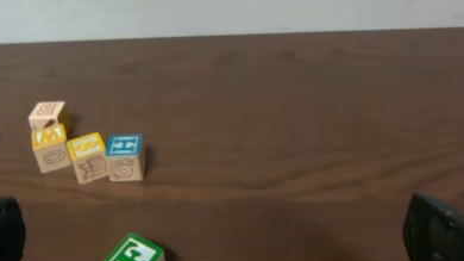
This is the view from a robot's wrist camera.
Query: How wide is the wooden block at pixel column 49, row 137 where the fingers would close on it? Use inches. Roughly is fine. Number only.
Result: 1
